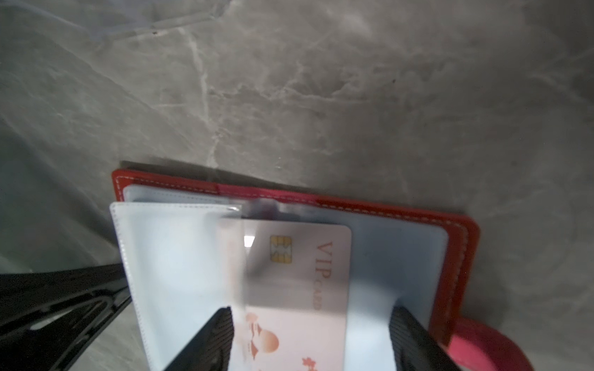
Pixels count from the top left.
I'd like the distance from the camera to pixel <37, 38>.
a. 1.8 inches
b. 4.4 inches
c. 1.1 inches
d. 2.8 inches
b
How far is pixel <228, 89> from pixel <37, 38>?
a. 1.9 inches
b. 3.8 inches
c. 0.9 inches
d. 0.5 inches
b
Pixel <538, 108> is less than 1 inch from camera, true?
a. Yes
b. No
b
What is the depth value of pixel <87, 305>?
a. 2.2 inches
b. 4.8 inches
b
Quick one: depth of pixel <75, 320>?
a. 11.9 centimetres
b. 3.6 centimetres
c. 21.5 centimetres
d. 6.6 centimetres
a
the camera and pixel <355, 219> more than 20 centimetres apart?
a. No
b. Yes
a
